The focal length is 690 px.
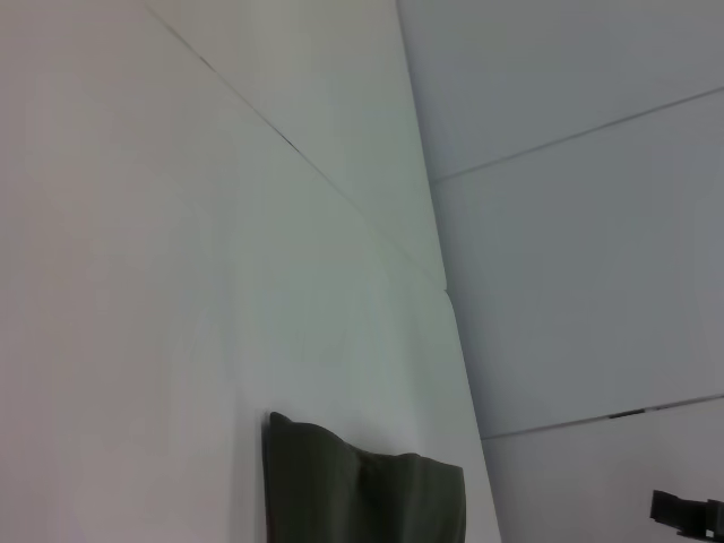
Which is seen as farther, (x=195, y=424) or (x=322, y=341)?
(x=322, y=341)

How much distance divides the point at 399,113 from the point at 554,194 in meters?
0.234

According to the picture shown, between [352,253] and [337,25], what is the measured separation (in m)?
0.303

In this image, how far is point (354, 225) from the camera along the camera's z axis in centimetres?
63.5

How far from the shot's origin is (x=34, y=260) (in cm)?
26.4

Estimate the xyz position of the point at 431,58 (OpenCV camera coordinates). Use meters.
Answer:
(0.118, -0.333, 1.060)

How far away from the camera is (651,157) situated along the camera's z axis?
0.869m

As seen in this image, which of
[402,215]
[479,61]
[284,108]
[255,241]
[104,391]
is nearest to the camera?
[104,391]

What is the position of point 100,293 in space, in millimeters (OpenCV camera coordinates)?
(-107, 8, 293)

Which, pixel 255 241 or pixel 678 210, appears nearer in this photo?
pixel 255 241

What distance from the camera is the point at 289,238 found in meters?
0.487

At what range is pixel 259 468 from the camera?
1.200 feet

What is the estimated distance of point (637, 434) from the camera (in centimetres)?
79.4

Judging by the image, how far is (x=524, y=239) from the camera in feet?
3.007

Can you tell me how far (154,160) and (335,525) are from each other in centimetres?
22.0

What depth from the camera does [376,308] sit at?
2.051ft

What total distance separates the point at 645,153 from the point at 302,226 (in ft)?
1.808

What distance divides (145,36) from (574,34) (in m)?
0.740

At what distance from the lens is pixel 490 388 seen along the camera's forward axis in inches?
34.84

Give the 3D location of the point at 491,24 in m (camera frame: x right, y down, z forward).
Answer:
(0.202, -0.372, 1.027)

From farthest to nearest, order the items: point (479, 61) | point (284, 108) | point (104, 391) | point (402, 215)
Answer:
point (479, 61), point (402, 215), point (284, 108), point (104, 391)

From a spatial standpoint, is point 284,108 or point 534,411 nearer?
point 284,108

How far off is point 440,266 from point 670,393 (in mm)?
317
